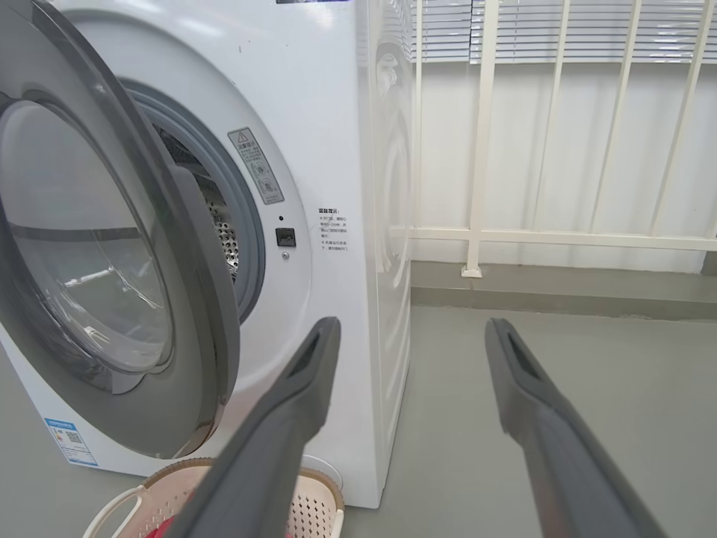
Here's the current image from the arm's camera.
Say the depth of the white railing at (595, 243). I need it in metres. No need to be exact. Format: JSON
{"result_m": 1.21}
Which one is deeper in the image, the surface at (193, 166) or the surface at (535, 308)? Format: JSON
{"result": "surface at (535, 308)"}
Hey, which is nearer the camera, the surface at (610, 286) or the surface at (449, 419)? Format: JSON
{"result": "surface at (449, 419)"}
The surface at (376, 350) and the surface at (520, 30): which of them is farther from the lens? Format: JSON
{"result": "surface at (520, 30)"}
